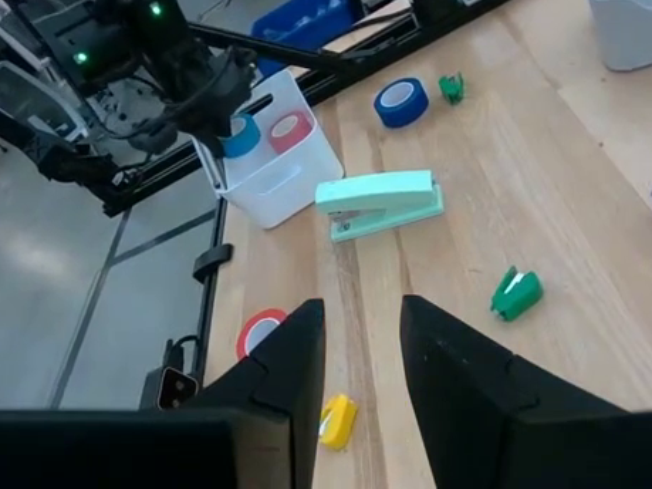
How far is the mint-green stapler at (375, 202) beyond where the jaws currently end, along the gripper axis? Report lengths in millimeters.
Around 321mm to go.
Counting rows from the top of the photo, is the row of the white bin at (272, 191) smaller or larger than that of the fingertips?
The row number is smaller for the white bin at (272, 191).
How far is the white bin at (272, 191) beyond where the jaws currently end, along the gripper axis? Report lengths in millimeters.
Around 408mm to go.
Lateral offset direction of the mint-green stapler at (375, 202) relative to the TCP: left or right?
Looks like right.
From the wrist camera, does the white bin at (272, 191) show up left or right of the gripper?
Pretty sure it's left.
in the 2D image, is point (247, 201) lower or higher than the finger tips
In the 2D image, point (247, 201) appears higher than the finger tips.
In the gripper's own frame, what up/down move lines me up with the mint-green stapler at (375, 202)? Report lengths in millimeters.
You'd move 67mm down.
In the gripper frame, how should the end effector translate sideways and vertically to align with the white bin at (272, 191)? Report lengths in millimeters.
The gripper should go 61mm left and 79mm down.
